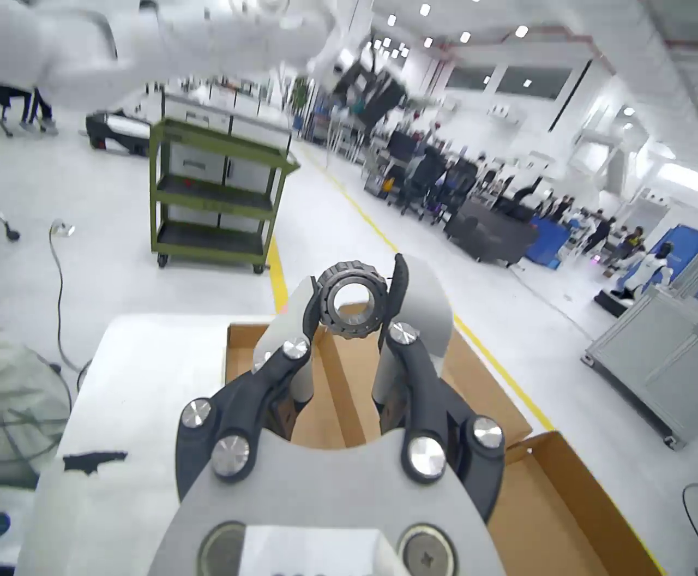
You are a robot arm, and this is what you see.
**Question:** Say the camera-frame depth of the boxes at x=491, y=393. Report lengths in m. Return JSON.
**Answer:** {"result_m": 0.46}

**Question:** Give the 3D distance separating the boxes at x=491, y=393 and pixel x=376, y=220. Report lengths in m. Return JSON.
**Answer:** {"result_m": 3.23}

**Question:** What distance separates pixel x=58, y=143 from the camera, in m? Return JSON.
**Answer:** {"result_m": 2.42}

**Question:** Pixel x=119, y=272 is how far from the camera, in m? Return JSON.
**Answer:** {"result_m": 1.41}

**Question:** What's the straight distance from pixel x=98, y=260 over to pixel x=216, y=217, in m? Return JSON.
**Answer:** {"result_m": 0.69}

